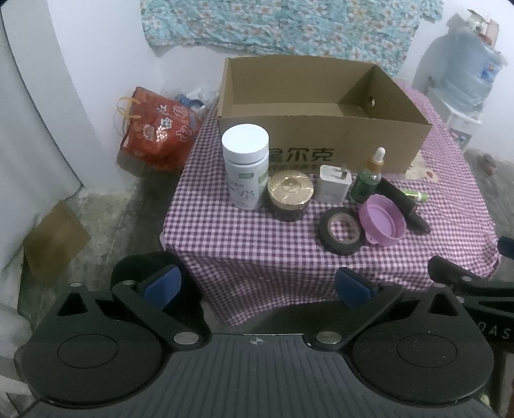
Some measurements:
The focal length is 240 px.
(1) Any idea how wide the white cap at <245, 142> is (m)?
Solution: Roughly 0.046 m.
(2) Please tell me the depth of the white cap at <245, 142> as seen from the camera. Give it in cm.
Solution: Somewhere near 23.4 cm.
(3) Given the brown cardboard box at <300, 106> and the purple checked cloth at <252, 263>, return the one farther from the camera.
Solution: It would be the brown cardboard box.
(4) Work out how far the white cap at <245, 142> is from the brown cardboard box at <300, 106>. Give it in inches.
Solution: They're about 10.5 in apart.
